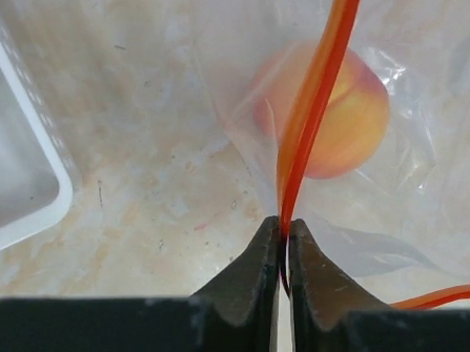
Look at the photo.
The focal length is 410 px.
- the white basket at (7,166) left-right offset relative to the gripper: 0.185 meters to the left.
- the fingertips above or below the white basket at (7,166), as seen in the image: Below.
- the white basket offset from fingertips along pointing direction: 0.096 meters.
